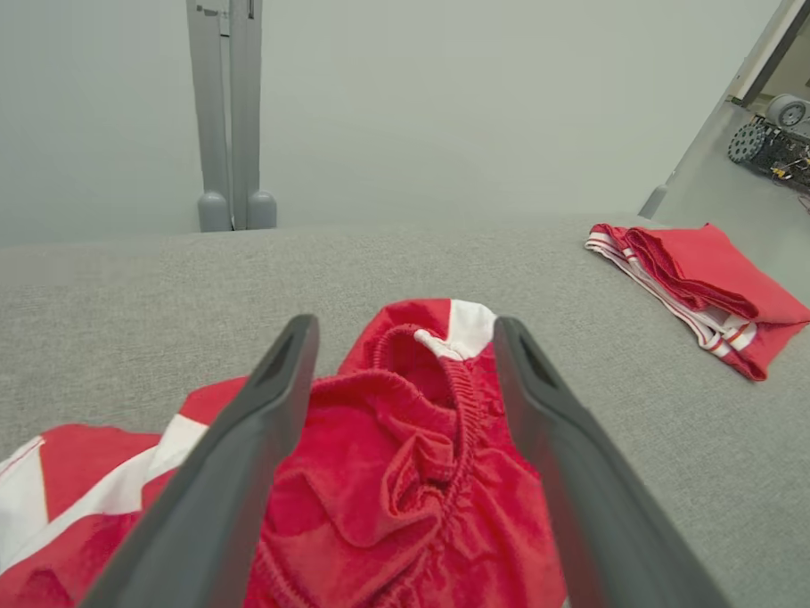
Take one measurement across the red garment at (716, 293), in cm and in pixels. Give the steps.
Real size ≈ 16.8 cm
Endpoints: (640, 227), (781, 349)
Size in the image = sqrt((781 - 640)^2 + (349 - 227)^2) = 186 px
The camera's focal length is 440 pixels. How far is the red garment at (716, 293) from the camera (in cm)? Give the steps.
Depth = focal length * real size / size in the image = 440 * 16.8 / 186 = 39.7 cm
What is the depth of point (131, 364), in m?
0.24
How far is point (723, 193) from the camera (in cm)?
185.9
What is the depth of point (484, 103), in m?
0.69
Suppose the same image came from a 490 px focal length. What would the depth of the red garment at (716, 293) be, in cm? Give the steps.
Depth = focal length * real size / size in the image = 490 * 16.8 / 186 = 44.3 cm
